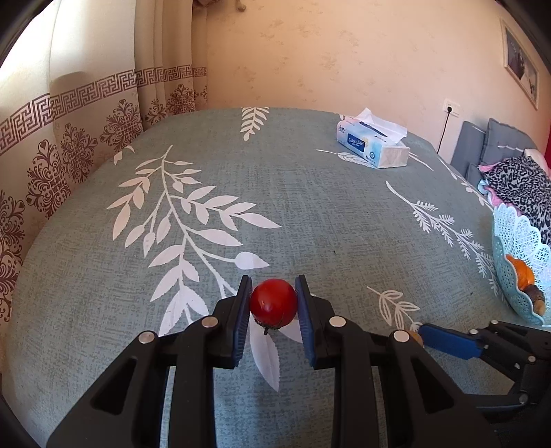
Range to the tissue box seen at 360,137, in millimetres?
326 millimetres
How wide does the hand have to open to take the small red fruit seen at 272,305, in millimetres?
25 millimetres
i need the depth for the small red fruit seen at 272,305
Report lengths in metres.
0.104 metres
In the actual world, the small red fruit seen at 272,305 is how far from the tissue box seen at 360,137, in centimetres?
33.5 centimetres
